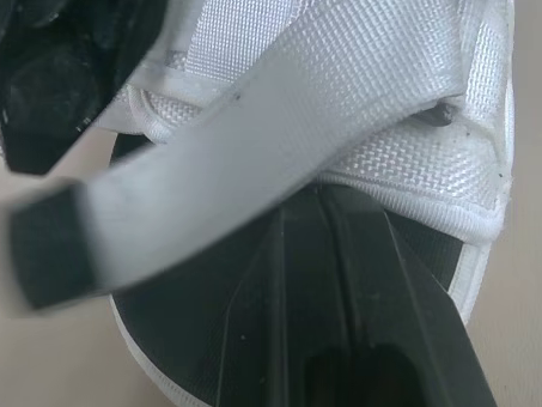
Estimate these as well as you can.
Q: Give the depth of pixel (x=251, y=81) relative to the camera. (in cm)
A: 7.2cm
Q: I'd like the distance from the camera to pixel (x=512, y=284). (in cm)
A: 9.1cm
Q: Which sits in front relative to the camera, pixel (x=166, y=398) or pixel (x=248, y=73)?
A: pixel (x=248, y=73)
Q: Can you tell how far pixel (x=75, y=285) is from the camera in cm?
A: 7.4cm
Q: Please report the distance between the lens and pixel (x=47, y=303). (in cm)
A: 7.4cm
Q: Guess how far pixel (x=157, y=364) is from the lens. (in cm)
A: 9.2cm
Q: Now find how far pixel (x=248, y=73) is from pixel (x=166, y=398). (in cm)
A: 6.6cm
Q: Pixel (x=157, y=364) is how far from pixel (x=47, y=303) in cm?
A: 2.7cm
